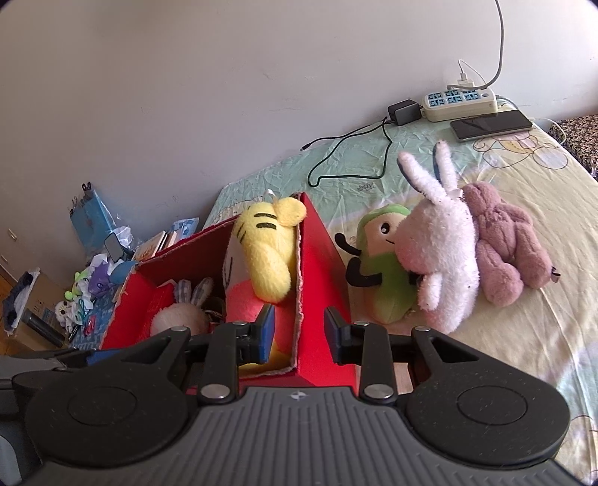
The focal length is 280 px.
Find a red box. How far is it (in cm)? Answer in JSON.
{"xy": [198, 257], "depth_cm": 36.3}
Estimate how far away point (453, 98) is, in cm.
48.1
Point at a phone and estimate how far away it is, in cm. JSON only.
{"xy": [503, 122], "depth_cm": 39.3}
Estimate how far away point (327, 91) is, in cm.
58.5
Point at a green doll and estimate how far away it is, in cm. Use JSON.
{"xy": [374, 268], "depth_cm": 27.2}
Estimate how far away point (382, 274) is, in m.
0.264
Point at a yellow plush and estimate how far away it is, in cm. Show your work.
Position in the image: (264, 230)
Opposite edges: (240, 243), (295, 252)
Span in pixels = √((295 - 240)² + (252 - 243)²) = 56 px
Actual span ≈ 4.6 cm
Distance from the camera = focal length · actual span / span in pixels = 280 · 4.6 / 56 = 23.0 cm
